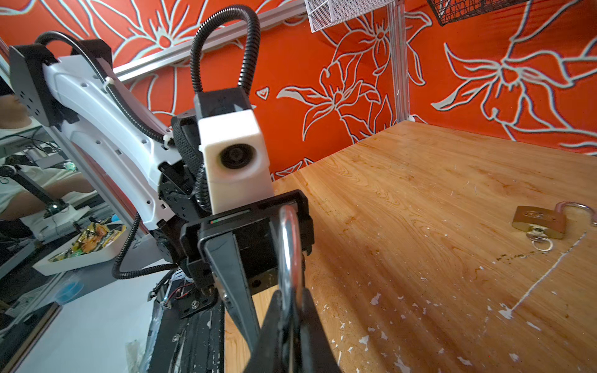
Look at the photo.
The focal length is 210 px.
[INFO] point (287, 43)/point (62, 222) farther from lens: Point (62, 222)
[INFO] depth gap point (493, 24) vs point (60, 64): 8.4 inches
[INFO] point (493, 24) distance from point (60, 64): 31.2 inches
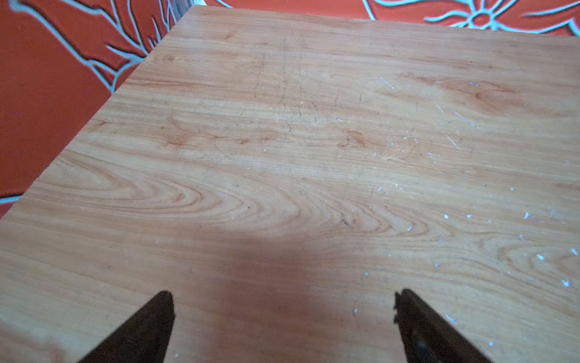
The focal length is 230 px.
[INFO] point (276, 361)/point (388, 232) farther from lens: Point (388, 232)
[INFO] depth gap point (150, 79) vs point (31, 247): 4.3 inches
[INFO] point (31, 247) distance from point (404, 287): 11.2 inches
